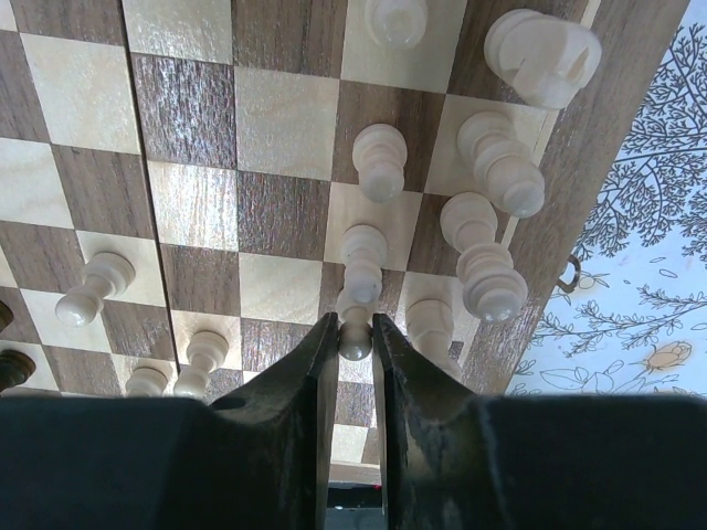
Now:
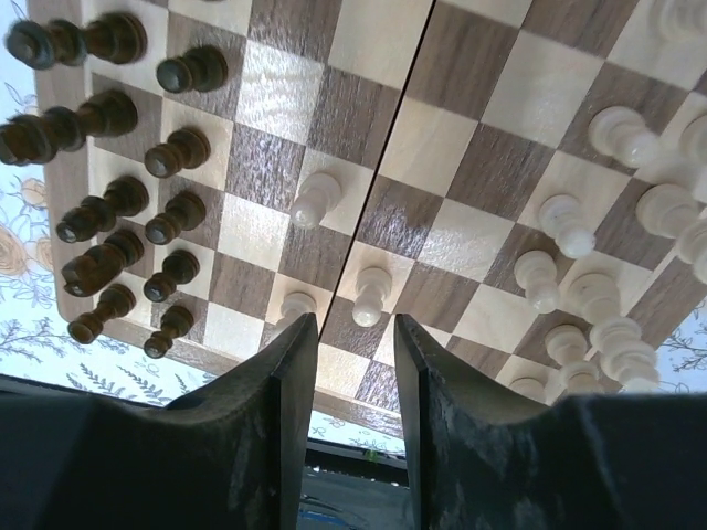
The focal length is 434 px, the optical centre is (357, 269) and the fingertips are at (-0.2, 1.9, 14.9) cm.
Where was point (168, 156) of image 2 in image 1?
out of view
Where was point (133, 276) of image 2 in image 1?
out of view
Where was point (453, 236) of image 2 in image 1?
[266, 289]
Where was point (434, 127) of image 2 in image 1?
[194, 184]
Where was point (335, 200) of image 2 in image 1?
[119, 282]
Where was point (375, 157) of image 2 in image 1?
[148, 226]
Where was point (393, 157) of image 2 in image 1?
[167, 222]
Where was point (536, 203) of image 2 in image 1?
[335, 239]
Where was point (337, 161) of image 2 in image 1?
[113, 238]
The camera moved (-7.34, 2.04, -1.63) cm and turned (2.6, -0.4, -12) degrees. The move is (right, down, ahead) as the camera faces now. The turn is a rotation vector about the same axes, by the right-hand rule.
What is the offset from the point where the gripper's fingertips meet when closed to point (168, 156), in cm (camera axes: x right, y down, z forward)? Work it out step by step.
Match in image 1: out of view, so can't triangulate
Depth ~ 15.4 cm
Right of the camera = (x - centre x) * depth / focal length = (168 - 357) * 15.4 / 434 = -6.7 cm
Down from the camera = (y - centre y) * depth / focal length = (156 - 269) * 15.4 / 434 = -4.0 cm
From the fingertips = (right, down, depth) - fingertips = (-6.7, -4.0, 15.4) - (-0.2, 1.9, 14.9) = (-6.5, -5.9, 0.5) cm
Would closing now pinch that exact spot? no
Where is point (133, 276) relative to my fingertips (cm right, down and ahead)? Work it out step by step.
Match in image 1: out of view, so can't triangulate
Depth ~ 21.7 cm
Right of the camera = (x - centre x) * depth / focal length = (133 - 357) * 21.7 / 434 = -11.2 cm
Down from the camera = (y - centre y) * depth / focal length = (276 - 269) * 21.7 / 434 = 0.4 cm
From the fingertips = (right, down, depth) - fingertips = (-11.2, 0.4, 21.7) - (-0.2, 1.9, 14.9) = (-11.0, -1.5, 6.8) cm
Would closing now pinch that exact spot? no
